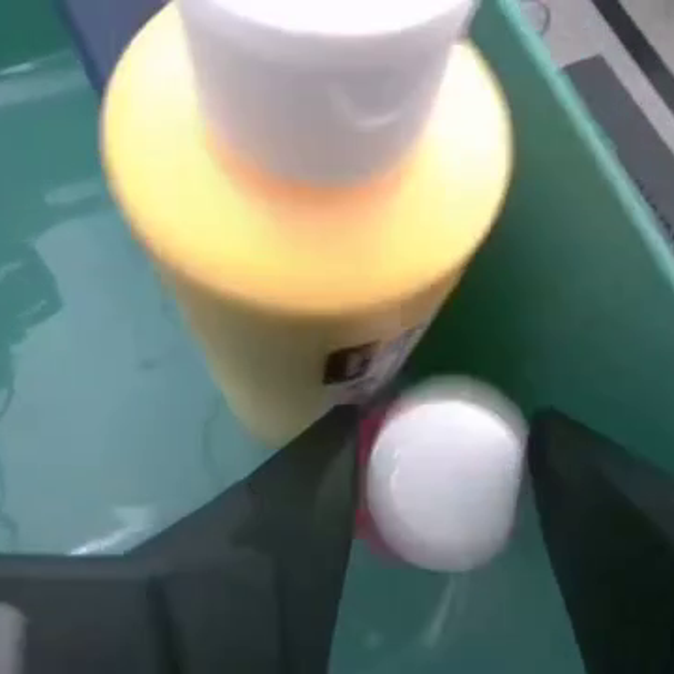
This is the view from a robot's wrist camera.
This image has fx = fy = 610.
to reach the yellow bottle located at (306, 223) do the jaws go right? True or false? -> False.
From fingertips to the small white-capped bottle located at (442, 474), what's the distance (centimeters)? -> 1.2 cm.
